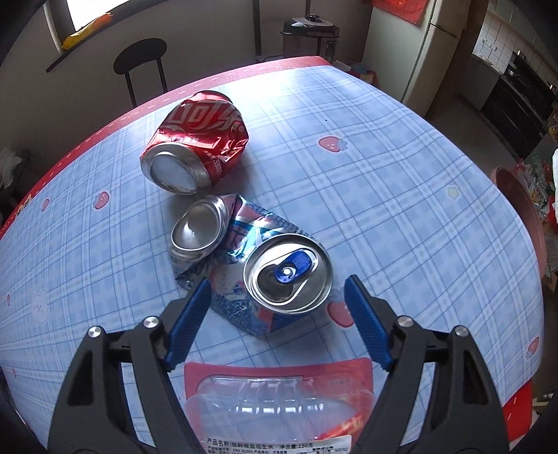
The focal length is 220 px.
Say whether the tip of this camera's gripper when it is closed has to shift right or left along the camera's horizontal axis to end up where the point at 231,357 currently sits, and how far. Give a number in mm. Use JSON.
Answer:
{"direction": "left", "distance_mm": 34}

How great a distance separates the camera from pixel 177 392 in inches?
4.46

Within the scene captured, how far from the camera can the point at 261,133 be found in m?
0.217

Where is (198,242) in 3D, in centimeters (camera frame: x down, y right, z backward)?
(1.3, -5.7, -14.5)

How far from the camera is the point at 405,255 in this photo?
158 millimetres

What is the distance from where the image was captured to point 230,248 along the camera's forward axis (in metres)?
0.153

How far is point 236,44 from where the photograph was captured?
0.844 meters

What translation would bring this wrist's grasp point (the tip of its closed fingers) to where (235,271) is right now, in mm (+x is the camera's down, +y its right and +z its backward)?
(-2, -30, -16)

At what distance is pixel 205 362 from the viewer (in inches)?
4.97

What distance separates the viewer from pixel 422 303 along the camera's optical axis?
5.51 inches

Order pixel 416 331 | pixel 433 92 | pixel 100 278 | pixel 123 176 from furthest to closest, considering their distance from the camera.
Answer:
pixel 433 92, pixel 123 176, pixel 100 278, pixel 416 331

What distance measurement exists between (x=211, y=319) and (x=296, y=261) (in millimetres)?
77

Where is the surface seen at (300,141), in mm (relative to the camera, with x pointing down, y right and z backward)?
(-85, 22, -211)

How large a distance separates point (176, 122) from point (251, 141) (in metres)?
0.081

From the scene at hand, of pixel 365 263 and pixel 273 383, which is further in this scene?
pixel 365 263

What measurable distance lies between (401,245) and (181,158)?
0.616ft

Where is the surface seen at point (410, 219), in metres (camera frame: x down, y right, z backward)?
(-0.005, 0.121, -0.172)

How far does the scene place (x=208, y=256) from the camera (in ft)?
0.493

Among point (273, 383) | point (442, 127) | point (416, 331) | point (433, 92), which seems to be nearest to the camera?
point (416, 331)

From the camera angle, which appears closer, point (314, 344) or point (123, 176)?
point (314, 344)

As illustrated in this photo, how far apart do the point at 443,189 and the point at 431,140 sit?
65 millimetres

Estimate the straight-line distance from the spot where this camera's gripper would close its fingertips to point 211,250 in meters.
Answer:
0.051

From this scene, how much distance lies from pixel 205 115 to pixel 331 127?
137 millimetres

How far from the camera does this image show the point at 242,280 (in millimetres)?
144

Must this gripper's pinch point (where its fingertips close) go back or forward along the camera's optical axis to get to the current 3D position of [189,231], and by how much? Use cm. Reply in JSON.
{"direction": "forward", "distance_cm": 2.2}

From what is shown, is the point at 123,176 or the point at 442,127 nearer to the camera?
the point at 123,176

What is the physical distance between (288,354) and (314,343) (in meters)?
0.019
